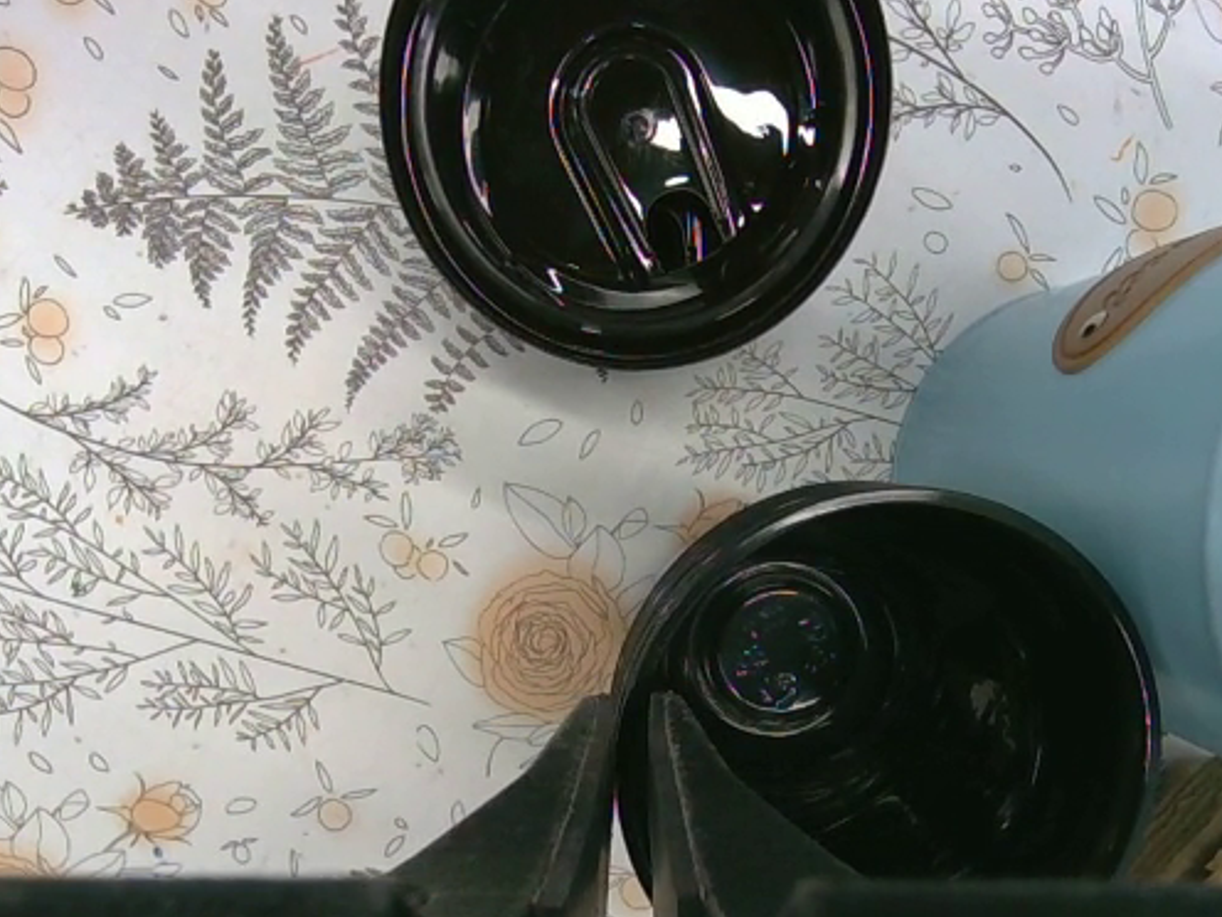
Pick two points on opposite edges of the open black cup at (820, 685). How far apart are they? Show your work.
Physical size ≈ 8.4 cm
Endpoints: (614, 692), (1148, 675)
Apparent size = sqrt((1148 - 614)^2 + (692 - 675)^2) = 534 px
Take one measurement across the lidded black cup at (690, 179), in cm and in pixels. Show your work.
Physical size ≈ 8.5 cm
Endpoints: (395, 179), (875, 179)
Apparent size = 875 - 395 = 480 px
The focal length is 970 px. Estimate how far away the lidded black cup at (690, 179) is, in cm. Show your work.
Distance = focal length * physical size / apparent size = 970 * 8.5 / 480 = 17.2 cm
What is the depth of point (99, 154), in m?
0.241
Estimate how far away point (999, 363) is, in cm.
22.2
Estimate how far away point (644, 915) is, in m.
0.281
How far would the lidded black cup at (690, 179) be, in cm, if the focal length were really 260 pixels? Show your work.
Distance = focal length * physical size / apparent size = 260 * 8.5 / 480 = 4.6 cm
